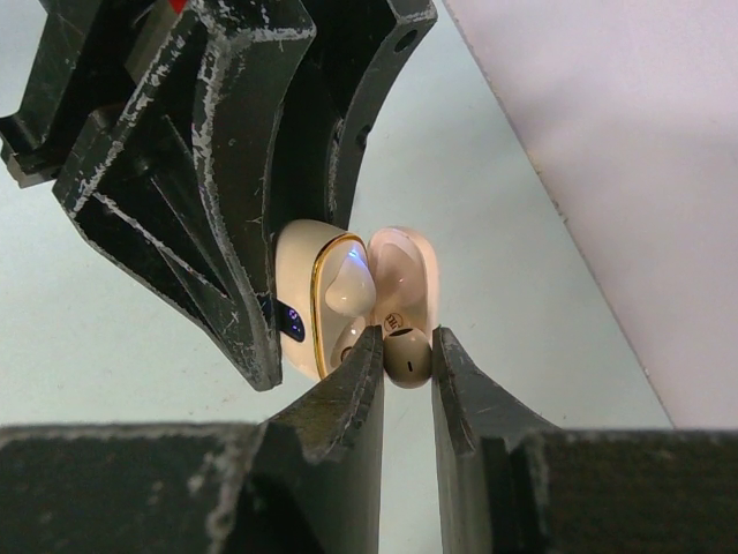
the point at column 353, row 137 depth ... 148 millimeters
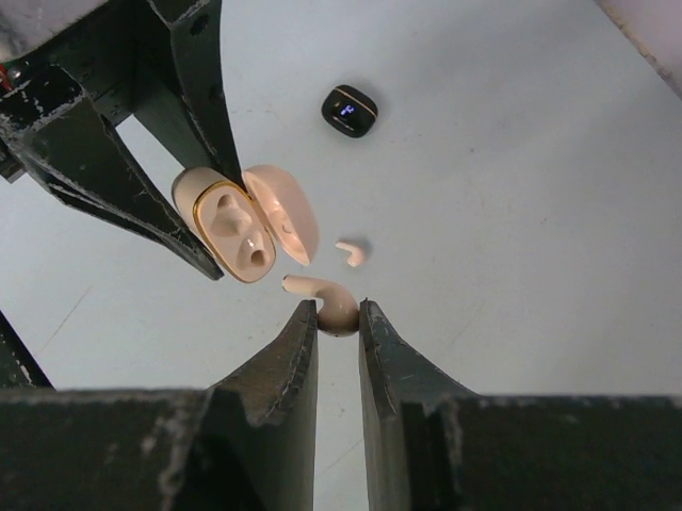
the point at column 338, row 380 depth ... 422 millimeters
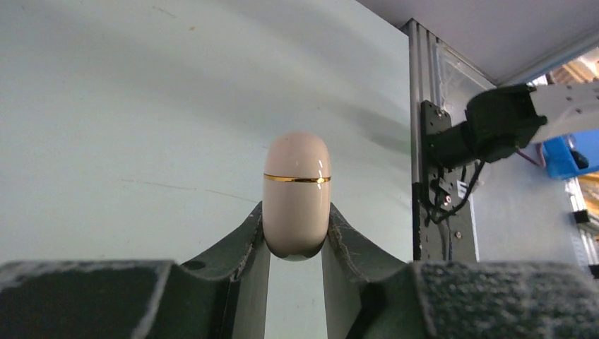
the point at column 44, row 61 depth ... 267 millimeters
